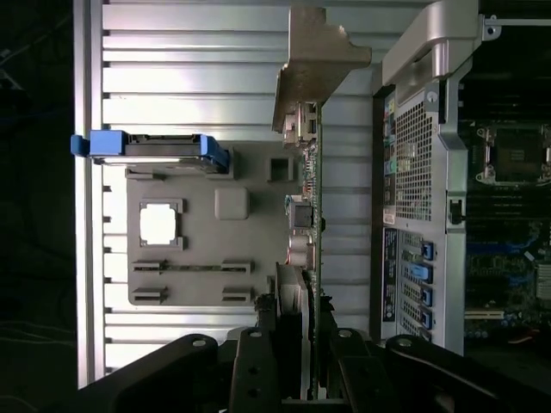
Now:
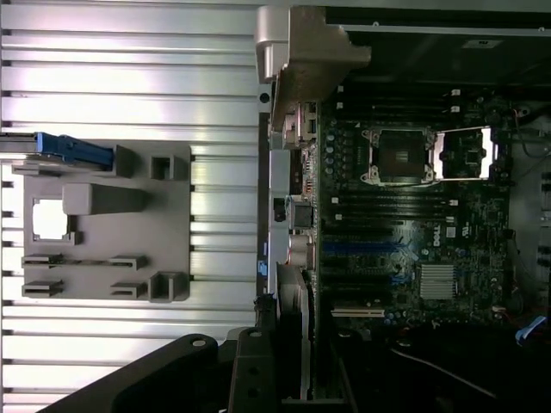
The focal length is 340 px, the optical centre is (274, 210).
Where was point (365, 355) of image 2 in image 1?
on the gripper
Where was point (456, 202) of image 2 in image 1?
out of view
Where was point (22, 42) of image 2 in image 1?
[120, 43]
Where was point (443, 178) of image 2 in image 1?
out of view
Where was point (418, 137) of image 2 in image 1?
[535, 135]
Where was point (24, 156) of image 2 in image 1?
[176, 159]
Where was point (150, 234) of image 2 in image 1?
[258, 238]
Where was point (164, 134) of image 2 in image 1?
[271, 135]
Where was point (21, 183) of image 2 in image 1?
[124, 187]
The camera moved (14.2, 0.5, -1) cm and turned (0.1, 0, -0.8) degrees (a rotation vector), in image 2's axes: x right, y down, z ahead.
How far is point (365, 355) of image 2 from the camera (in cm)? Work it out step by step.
In image 1: it moves with the camera, so can't triangulate
Estimated depth ≈ 9.6 cm
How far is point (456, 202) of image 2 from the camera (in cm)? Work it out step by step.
In image 1: out of view, so can't triangulate
Estimated depth ≈ 41.4 cm
